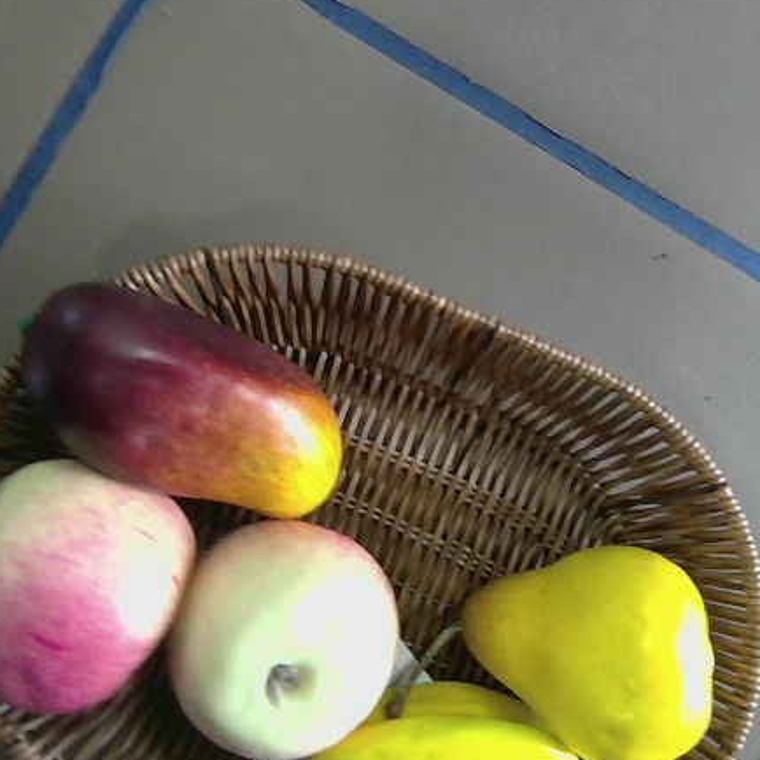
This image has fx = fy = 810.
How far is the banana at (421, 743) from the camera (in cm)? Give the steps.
Physical size ≈ 7.8 cm
Edge pixels: (338, 743), (559, 743)
Size in pixels = 559 - 338 = 221 px
Depth = focal length * physical size / size in pixels = 810 * 7.8 / 221 = 28.6 cm
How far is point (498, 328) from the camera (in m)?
0.297
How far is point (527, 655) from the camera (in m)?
0.290
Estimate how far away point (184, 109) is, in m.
0.335
